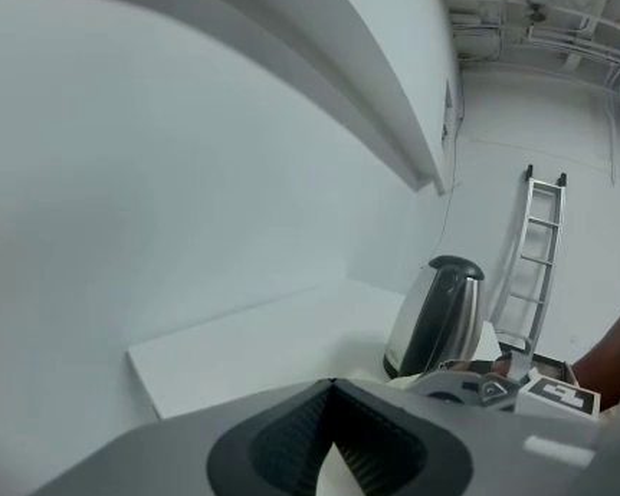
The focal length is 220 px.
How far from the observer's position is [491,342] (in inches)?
17.44

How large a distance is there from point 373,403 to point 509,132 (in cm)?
271.7

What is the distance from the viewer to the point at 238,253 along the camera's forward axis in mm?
471

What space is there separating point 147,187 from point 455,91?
232.0cm

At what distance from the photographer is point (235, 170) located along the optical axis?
422 mm

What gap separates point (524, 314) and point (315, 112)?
2.527m

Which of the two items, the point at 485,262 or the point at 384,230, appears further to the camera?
the point at 485,262

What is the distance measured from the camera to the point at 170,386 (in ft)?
0.812

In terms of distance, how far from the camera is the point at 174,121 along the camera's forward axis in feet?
1.017

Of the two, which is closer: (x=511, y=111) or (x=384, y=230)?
(x=384, y=230)

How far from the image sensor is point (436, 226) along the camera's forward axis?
195.0 centimetres

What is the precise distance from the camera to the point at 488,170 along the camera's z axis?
168.3 centimetres

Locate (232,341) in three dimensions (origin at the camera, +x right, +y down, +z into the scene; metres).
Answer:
(-0.150, 0.172, 0.378)

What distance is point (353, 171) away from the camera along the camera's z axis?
76.7 cm

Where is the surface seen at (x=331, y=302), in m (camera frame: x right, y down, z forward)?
(0.063, 0.163, 0.631)

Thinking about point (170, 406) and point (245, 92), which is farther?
point (245, 92)

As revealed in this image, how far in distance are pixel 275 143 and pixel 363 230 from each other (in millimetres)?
579

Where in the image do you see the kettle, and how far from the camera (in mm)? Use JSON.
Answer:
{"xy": [438, 315], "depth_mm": 248}
